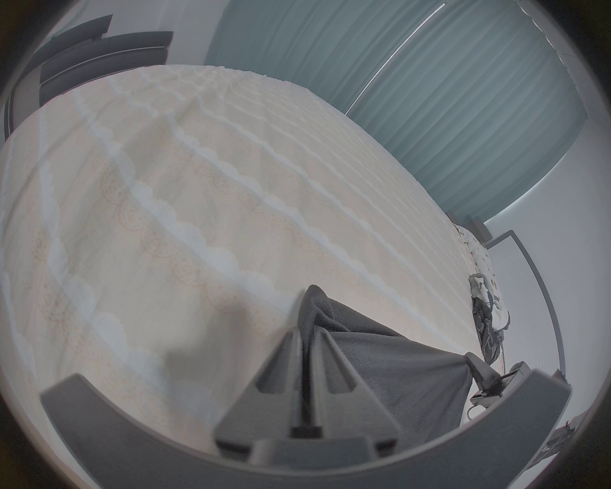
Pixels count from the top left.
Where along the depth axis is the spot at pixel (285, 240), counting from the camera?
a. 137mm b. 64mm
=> a
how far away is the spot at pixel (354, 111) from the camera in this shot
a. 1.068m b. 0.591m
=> a
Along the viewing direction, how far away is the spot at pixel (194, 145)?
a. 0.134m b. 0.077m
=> a
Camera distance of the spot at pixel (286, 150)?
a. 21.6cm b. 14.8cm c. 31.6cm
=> a
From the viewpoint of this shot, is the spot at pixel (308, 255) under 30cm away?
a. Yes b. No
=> a
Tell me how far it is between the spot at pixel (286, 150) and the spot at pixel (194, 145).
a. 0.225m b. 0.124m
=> b
